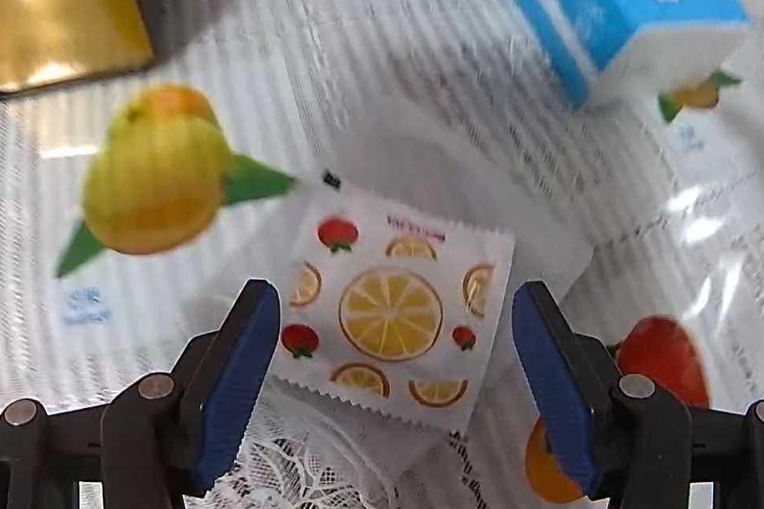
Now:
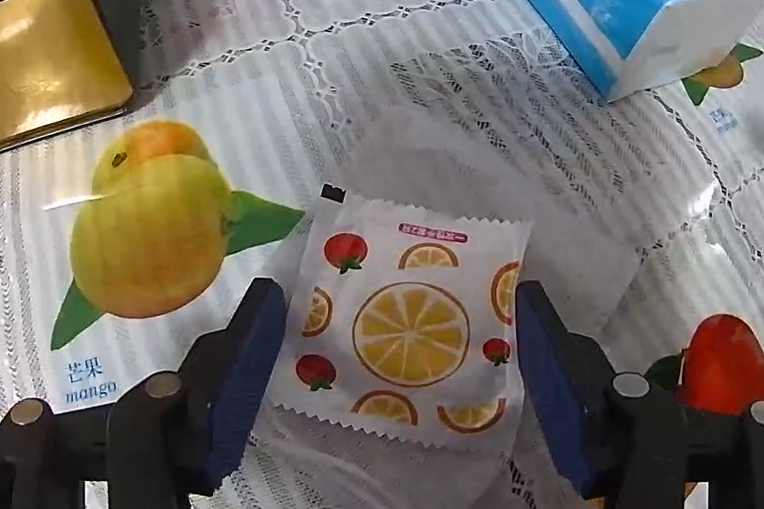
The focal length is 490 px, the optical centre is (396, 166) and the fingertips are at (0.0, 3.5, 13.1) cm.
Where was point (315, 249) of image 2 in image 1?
[310, 227]
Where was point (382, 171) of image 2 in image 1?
[371, 154]
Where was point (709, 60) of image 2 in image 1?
[686, 82]
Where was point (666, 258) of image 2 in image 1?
[616, 258]
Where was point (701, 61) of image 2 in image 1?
[678, 83]
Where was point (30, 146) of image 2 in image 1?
[52, 95]
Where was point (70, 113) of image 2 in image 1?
[93, 69]
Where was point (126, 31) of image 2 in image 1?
[152, 1]
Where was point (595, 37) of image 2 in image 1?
[575, 51]
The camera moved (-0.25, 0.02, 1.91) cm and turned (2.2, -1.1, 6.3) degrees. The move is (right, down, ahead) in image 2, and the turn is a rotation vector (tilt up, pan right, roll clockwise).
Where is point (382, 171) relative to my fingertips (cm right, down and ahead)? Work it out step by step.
Match in image 1: (371, 154)
Lens distortion: small
Corrected for the turn = (371, 154) rotated by (-2.2, 1.1, -6.3) degrees = (380, 175)
Disparity in y = 175 - 171 = 4 px, too small to triangulate
Estimated depth ≈ 14.8 cm
Right of the camera = (x - centre x) * depth / focal length = (382 - 396) * 14.8 / 490 = -0.4 cm
Down from the camera = (y - centre y) * depth / focal length = (171 - 166) * 14.8 / 490 = 0.2 cm
Offset = (right, down, depth) - fingertips = (-0.4, 0.2, 14.8) - (0.0, 3.5, 13.1) = (-0.4, -3.3, 1.7) cm
Between the fingers? no
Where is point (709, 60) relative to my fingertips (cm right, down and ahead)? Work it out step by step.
Match in image 1: (686, 82)
Lens distortion: too large to triangulate
Estimated depth ≈ 18.3 cm
Right of the camera ≈ 14.1 cm
Down from the camera ≈ -4.8 cm
Offset = (right, down, depth) - fingertips = (14.1, -4.8, 18.3) - (0.0, 3.5, 13.1) = (14.1, -8.3, 5.2) cm
Between the fingers? no
